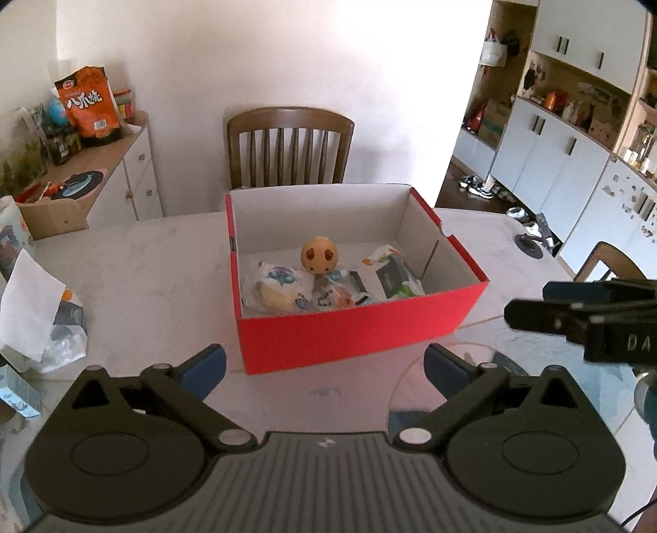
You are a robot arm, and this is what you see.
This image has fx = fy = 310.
Q: Estimate the true distance between point [568, 156] and point [357, 133].
A) 78.6 cm
B) 168.7 cm
A: B)
Q: Point [524, 190] is how far from point [532, 75]?
A) 103.1 cm
B) 61.6 cm
A: A)
Q: Is the distance from the camera to point [524, 190] greater than the distance to point [568, 156]?
A) No
B) Yes
A: B)
